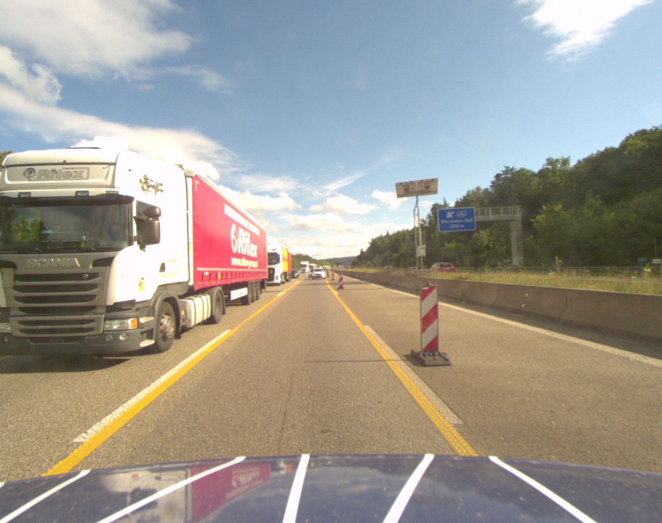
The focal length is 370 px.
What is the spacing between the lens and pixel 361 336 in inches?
347

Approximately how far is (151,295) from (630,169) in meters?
88.3

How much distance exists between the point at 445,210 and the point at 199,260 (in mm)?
44413

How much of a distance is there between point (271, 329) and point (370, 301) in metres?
7.85

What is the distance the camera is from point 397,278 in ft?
95.7

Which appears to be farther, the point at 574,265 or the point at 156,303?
the point at 574,265

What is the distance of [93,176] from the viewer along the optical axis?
550cm

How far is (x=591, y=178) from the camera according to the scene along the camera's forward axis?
80.3 m

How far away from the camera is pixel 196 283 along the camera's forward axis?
28.0 ft

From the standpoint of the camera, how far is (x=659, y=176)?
68380 mm

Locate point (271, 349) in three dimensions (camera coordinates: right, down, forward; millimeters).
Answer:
(-1273, 1845, 7500)

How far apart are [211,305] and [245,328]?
1.17 meters

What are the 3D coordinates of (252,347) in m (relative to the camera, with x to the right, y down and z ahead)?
(-1.75, 1.88, 7.78)

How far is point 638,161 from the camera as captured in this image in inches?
2825

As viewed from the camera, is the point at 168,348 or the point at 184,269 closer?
the point at 168,348

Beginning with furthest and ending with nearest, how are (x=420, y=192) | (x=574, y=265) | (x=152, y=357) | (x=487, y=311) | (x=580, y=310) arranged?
(x=574, y=265) → (x=420, y=192) → (x=487, y=311) → (x=580, y=310) → (x=152, y=357)

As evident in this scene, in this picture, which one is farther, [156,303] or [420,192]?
[420,192]

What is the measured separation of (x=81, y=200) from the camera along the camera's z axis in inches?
214

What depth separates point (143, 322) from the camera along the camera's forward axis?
613 cm

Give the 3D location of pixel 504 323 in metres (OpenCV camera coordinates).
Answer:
(4.61, 1.70, 10.21)

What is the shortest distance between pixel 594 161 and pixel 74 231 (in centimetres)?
8958

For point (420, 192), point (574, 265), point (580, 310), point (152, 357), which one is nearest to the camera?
point (152, 357)

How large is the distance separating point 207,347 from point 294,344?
1.92 m
